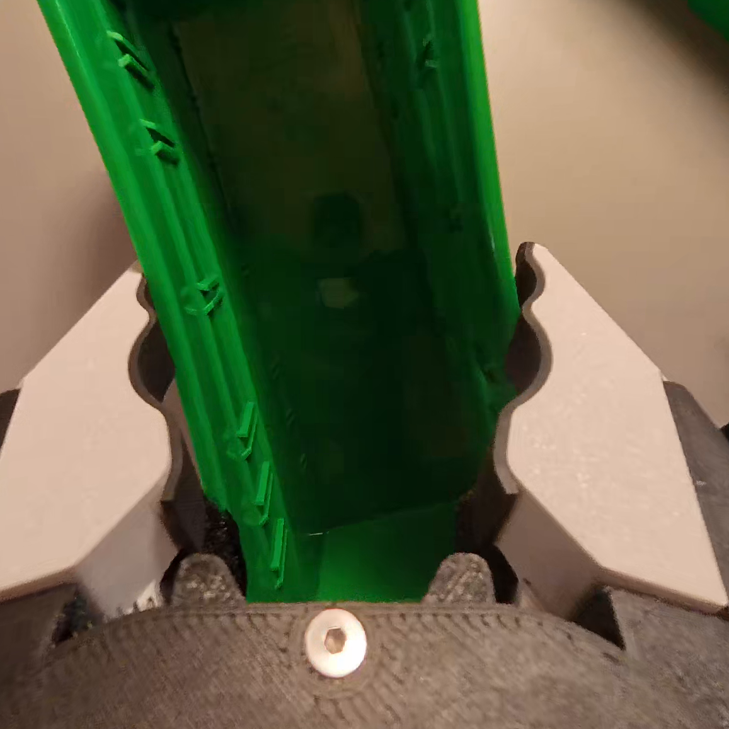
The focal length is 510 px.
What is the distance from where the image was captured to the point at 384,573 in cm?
22.0

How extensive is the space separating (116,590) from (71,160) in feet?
1.19

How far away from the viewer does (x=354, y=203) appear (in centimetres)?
20.2

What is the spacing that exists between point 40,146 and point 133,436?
1.171ft

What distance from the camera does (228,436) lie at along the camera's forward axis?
14.7cm

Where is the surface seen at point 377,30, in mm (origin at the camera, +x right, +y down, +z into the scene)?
(4, -125, 175)

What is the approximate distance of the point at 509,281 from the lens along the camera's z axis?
125 mm

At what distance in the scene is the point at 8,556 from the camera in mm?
63

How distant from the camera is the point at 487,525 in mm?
79

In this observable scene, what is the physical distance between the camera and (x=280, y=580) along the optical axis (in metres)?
0.17

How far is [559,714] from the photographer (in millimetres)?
51

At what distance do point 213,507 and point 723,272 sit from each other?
16.34 inches

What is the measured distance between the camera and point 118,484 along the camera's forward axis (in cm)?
7.1

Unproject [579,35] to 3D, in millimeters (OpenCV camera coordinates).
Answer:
(153, -241, 350)

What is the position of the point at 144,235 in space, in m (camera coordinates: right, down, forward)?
(-0.054, -0.032, 0.115)
